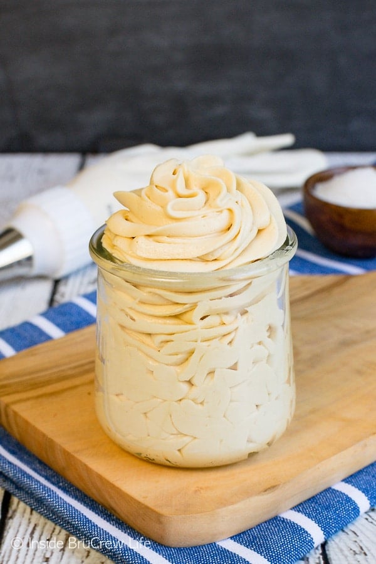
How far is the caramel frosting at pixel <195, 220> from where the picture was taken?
40.7 centimetres

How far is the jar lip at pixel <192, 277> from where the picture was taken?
39.7 centimetres

